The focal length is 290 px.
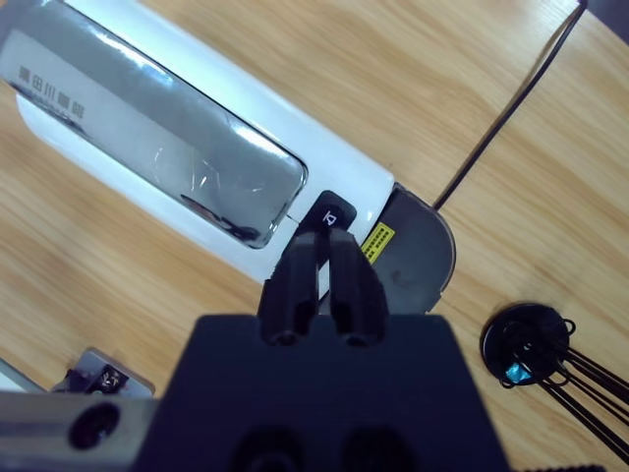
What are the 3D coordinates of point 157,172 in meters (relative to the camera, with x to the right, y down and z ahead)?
(-0.080, -0.037, 0.141)

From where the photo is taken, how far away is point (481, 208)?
351 millimetres

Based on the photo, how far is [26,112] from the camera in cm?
14.6

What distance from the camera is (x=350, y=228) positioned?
140 millimetres

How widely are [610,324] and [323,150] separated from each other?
0.458 m

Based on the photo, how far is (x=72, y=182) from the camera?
1.188 ft

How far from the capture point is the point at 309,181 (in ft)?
0.453

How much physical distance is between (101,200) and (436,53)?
0.437m

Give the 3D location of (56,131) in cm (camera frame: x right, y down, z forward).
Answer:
(-13.7, -6.1, 14.6)

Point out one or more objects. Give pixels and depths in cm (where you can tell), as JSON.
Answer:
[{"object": "black button", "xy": [330, 210], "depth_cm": 13.8}, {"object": "black wire stand", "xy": [531, 344]}, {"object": "white coffee machine", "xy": [146, 147], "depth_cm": 13.8}]

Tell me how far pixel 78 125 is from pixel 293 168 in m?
0.107

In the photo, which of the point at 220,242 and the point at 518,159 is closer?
the point at 220,242

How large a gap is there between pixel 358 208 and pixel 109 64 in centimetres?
13.5

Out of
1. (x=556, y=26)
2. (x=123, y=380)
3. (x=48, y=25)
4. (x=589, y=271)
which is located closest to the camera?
(x=48, y=25)

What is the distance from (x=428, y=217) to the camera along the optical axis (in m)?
0.190

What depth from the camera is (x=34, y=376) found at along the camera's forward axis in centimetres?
40.6

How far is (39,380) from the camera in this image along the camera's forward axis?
40.7 centimetres
